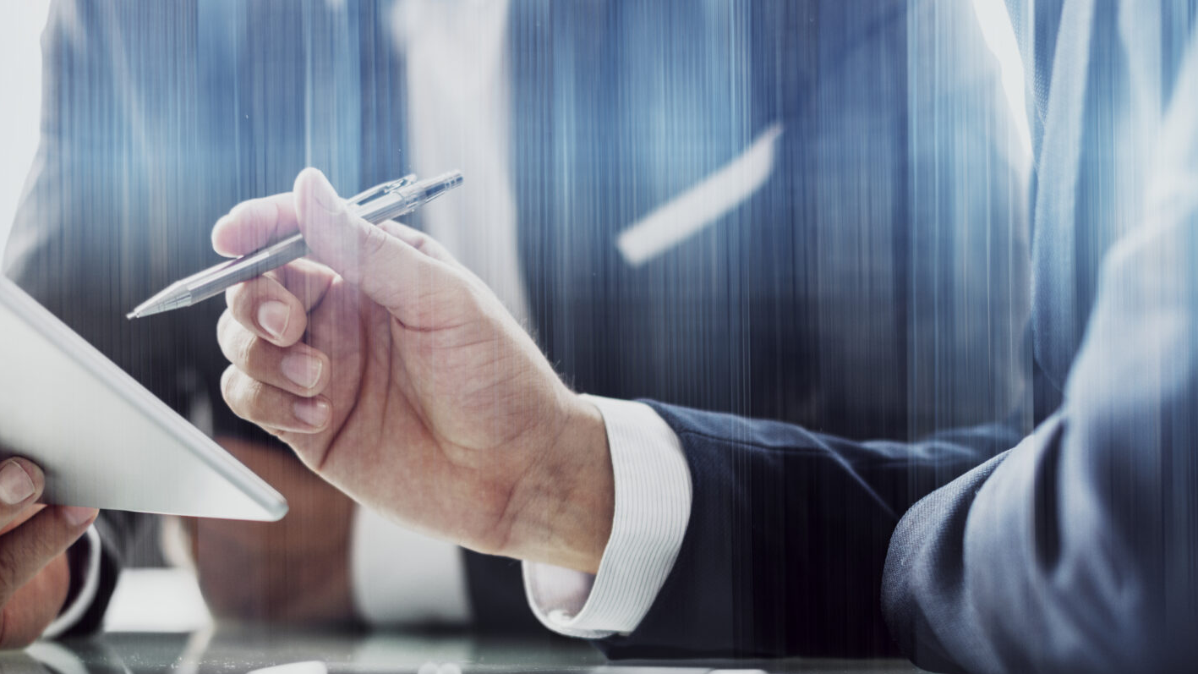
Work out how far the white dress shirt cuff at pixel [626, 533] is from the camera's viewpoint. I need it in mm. The white dress shirt cuff at pixel [626, 533] sits about 497 millimeters away.
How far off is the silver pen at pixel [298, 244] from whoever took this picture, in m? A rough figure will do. Depth: 0.45 meters.
